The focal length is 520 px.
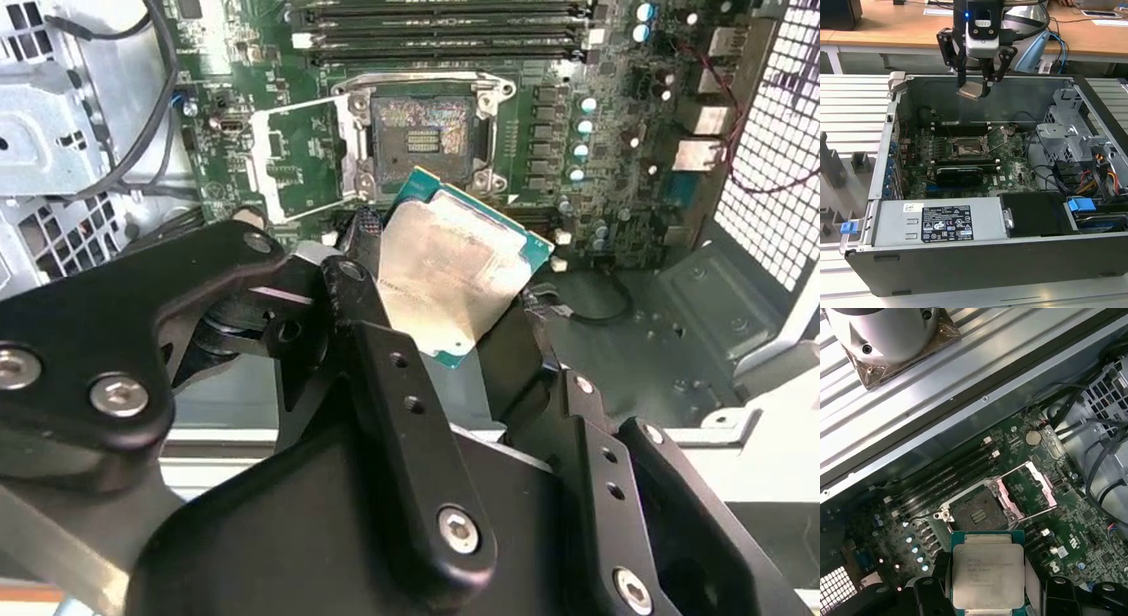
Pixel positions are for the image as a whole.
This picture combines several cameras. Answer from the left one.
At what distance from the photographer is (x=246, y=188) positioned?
12.68 inches

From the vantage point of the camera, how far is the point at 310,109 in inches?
11.52

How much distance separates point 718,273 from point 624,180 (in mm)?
82

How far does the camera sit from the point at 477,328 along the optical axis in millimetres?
149

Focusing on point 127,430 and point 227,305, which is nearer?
point 127,430

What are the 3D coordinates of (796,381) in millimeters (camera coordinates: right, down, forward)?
(162, 31, 214)

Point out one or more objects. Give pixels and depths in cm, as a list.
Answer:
- circuit board (617, 153): 30.5 cm
- cpu cover (295, 157): 31.0 cm

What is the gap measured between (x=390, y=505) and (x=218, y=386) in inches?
8.95

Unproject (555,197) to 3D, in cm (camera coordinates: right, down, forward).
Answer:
(9.0, -6.9, 32.1)

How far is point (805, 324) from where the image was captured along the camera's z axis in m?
0.21

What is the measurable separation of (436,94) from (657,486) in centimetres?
24.2

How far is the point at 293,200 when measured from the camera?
326mm

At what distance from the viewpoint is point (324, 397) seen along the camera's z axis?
93mm

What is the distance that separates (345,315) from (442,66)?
227mm

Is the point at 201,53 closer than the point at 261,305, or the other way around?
the point at 261,305

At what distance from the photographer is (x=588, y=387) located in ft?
0.39

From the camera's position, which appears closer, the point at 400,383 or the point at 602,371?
the point at 400,383

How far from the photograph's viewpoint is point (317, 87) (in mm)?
286
